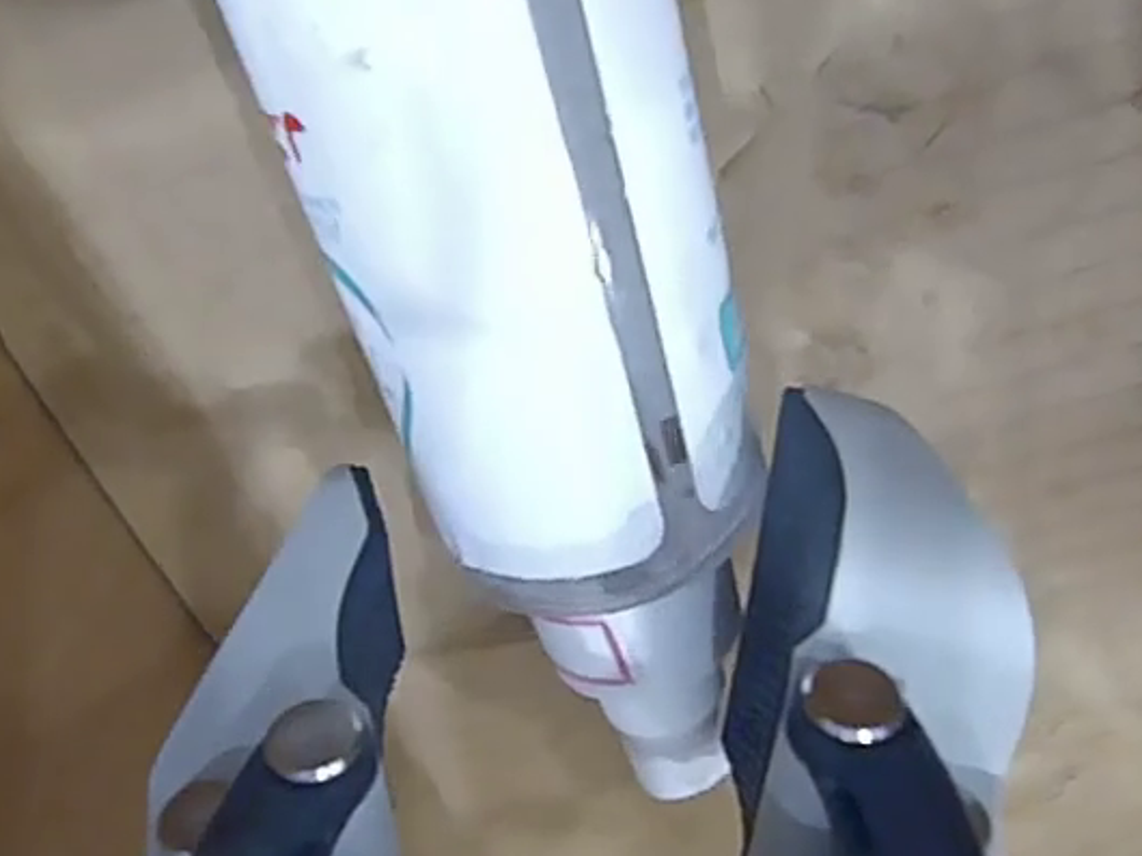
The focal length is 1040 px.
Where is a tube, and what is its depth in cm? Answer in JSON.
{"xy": [434, 106], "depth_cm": 7.7}
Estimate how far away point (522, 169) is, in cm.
8.0
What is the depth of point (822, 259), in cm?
13.1
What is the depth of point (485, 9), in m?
0.074
